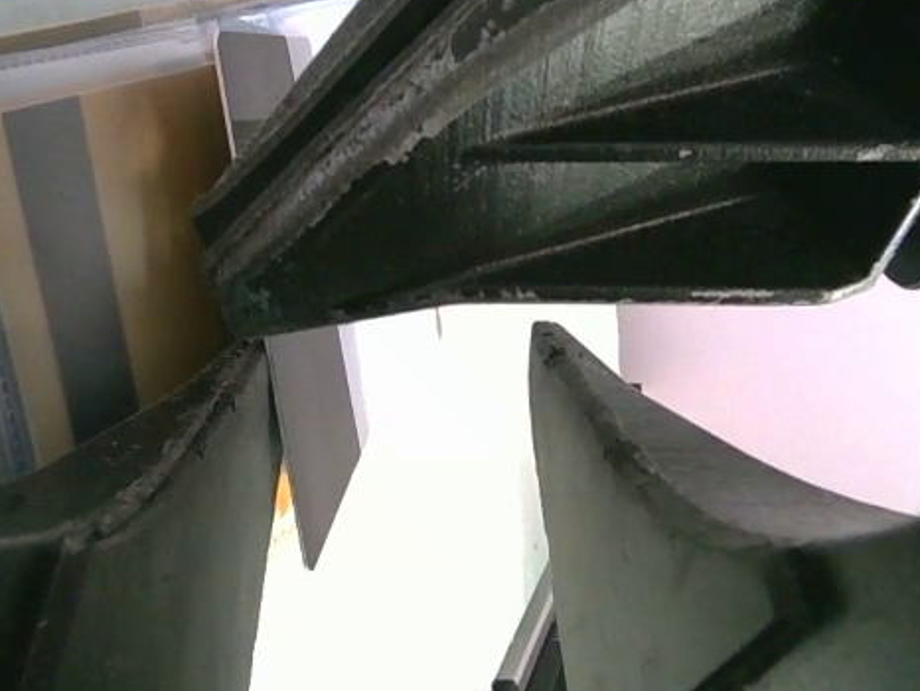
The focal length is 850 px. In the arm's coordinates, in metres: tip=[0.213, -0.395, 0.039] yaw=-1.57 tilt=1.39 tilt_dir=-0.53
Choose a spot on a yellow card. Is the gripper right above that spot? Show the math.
Yellow card: at (156, 220)
Where the gripper would land: (240, 344)
Offset right in the picture ~ -0.040 m
Offset up in the picture ~ 0.017 m
Picture right, in the arm's axes = (cos(yaw), sin(yaw)) = (cos(-1.57), sin(-1.57)) = (0.001, -1.000)
Picture up, in the arm's axes = (-sin(yaw), cos(yaw)) = (1.000, 0.001)
Move = offset right * picture right + offset up * picture up = -0.040 * (0.001, -1.000) + 0.017 * (1.000, 0.001) = (0.017, 0.040) m
Goal = tip + move = (0.213, -0.395) + (0.017, 0.040) = (0.230, -0.355) m
Length of the move = sqrt(0.017**2 + 0.040**2) = 0.043 m
Lined up (within 0.02 m)? 0.043 >= 0.02, so no
